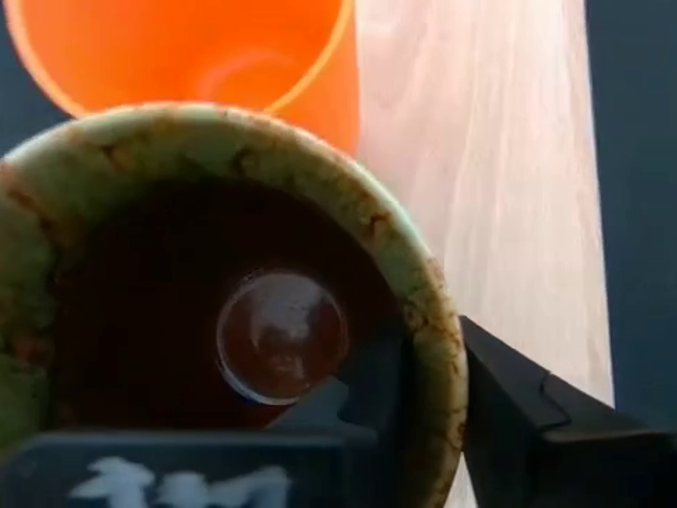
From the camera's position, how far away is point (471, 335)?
0.090 m

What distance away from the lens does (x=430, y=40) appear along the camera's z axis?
209mm

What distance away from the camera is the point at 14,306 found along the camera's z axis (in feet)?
0.306

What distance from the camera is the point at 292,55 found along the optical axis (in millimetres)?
214

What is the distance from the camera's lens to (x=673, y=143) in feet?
0.764

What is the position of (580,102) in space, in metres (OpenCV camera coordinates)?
(0.115, -0.072, 0.207)

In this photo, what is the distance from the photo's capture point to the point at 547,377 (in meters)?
0.069

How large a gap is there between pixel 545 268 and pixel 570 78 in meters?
0.093

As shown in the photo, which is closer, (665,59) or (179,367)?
(179,367)

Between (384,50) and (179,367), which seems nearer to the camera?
(179,367)

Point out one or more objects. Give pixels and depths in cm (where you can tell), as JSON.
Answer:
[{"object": "shelf", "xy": [491, 168], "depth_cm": 20.2}, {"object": "mug", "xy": [151, 304], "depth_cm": 13.1}, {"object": "orange cup", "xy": [179, 57]}]

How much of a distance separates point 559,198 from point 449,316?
15.6 cm

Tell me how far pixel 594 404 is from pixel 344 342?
0.102m

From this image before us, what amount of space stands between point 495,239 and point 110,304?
0.497 feet

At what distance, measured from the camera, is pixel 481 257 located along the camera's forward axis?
0.198 m

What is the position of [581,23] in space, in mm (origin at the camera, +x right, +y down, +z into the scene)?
(120, -114, 214)

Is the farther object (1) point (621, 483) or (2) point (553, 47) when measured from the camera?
(2) point (553, 47)

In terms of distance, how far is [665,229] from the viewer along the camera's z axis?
0.751 ft
